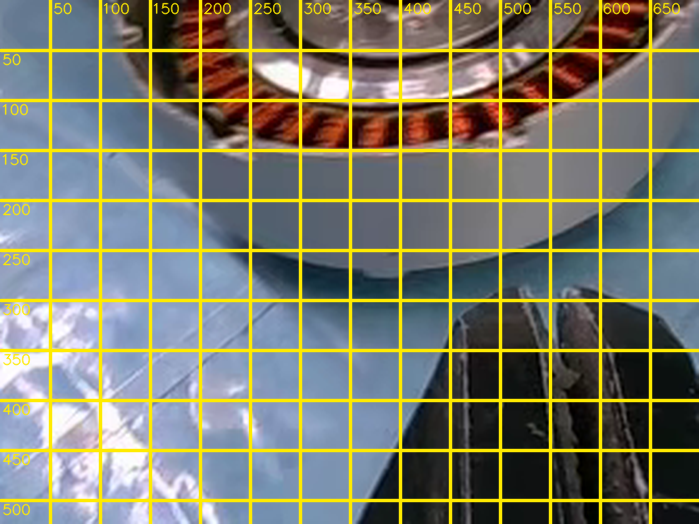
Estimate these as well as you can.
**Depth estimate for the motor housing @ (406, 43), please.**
14.7 centimetres.

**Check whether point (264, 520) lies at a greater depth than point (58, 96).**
No.

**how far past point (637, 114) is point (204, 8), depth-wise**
2.8 centimetres.

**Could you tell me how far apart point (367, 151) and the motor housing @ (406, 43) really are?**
2.6 centimetres.

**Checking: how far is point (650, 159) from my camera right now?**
14.2 centimetres.

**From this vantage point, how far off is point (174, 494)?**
14.0 centimetres.

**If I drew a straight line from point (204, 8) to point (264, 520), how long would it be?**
8.1 centimetres.

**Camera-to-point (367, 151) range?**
12.9 centimetres.

